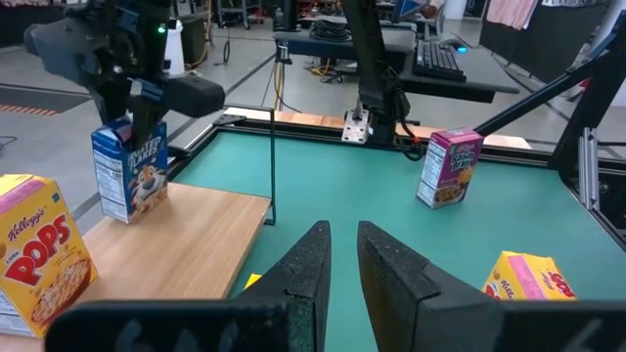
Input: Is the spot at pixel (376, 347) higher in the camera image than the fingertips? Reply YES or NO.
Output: NO
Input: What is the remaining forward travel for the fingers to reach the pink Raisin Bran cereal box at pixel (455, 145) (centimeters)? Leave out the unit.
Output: 36.2
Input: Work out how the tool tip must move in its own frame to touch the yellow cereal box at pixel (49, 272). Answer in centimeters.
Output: 24.0 to the left; 11.3 down; 12.9 forward
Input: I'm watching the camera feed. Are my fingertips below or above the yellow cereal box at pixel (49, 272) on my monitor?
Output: above
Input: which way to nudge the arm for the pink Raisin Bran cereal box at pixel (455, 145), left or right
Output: right
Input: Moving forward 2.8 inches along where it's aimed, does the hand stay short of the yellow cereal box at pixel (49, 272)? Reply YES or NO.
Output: YES
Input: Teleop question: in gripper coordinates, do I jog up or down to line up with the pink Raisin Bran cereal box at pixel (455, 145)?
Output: down
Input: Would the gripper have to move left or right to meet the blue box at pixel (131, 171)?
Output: left
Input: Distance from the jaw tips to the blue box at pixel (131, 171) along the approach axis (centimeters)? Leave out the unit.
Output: 24.9
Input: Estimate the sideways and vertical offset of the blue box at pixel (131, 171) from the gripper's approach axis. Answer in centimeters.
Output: 22.4 to the left; 6.1 down
